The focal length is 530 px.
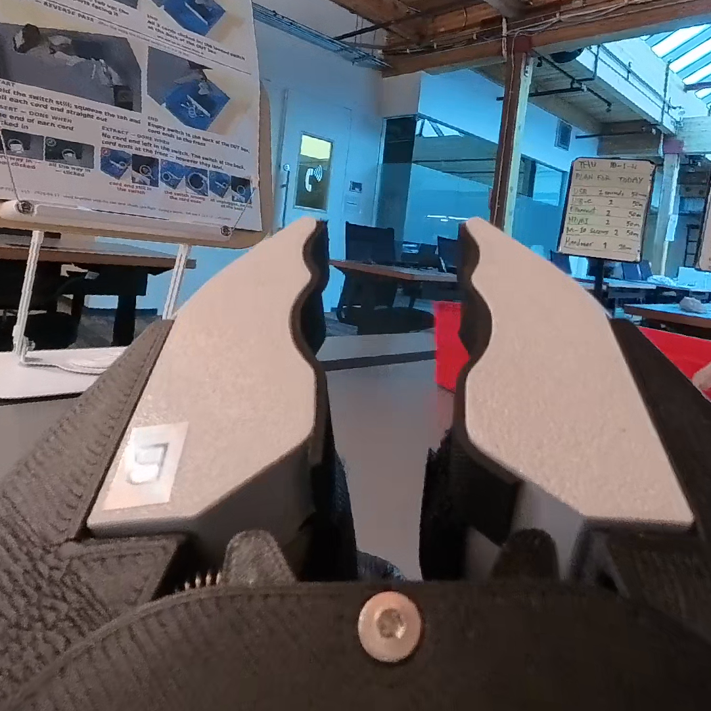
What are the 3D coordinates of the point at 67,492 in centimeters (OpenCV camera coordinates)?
(-3.5, 1.6, 7.2)

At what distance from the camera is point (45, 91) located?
482mm

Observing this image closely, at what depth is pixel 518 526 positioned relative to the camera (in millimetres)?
72

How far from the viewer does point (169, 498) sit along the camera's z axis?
0.07m

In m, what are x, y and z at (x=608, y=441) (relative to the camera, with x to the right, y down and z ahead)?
(0.034, 0.011, 0.072)

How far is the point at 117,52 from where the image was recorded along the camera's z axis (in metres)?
0.52

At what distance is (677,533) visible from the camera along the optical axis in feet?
0.21

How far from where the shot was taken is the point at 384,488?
0.38 meters

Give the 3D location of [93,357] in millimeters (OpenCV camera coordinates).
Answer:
(-279, -7, 606)

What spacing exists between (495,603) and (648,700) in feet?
0.05

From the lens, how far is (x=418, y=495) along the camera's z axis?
14.80 inches

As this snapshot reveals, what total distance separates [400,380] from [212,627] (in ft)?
2.05

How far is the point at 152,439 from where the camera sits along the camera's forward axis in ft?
0.25

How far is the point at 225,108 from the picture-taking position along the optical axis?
0.60 meters
